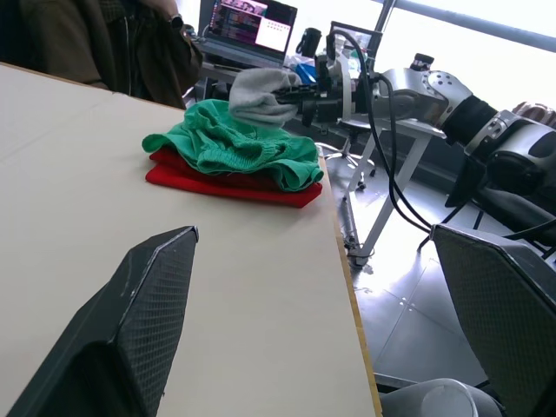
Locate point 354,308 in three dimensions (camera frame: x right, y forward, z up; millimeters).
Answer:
(69, 303, -90)

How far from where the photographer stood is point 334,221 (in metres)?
0.42

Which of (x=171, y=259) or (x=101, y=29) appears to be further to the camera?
(x=101, y=29)

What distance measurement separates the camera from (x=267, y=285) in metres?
0.29

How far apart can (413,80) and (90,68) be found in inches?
29.29

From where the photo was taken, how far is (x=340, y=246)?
0.38m

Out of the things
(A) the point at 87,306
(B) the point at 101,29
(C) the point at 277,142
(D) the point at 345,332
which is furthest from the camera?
(B) the point at 101,29

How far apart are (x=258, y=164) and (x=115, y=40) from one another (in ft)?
2.31

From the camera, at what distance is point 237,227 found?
0.35 metres

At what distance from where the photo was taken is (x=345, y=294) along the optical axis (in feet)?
1.04

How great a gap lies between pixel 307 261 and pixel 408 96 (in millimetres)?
223

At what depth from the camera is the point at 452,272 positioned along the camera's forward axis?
8.9 centimetres

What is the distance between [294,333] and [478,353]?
0.641 ft

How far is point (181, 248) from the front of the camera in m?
0.09

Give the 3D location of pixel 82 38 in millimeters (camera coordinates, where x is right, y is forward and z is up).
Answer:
(-449, 779, 391)

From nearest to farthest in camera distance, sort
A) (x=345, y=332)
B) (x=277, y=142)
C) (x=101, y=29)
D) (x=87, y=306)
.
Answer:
(x=87, y=306) < (x=345, y=332) < (x=277, y=142) < (x=101, y=29)

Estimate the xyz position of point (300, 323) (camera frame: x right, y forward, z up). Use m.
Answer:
(0.018, 0.270, -0.092)

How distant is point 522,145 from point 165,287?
387 millimetres

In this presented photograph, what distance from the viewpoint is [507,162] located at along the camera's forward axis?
0.34 m

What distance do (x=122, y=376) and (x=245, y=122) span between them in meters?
0.44

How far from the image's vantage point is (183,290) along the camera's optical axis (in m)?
0.09

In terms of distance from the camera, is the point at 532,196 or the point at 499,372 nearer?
the point at 499,372
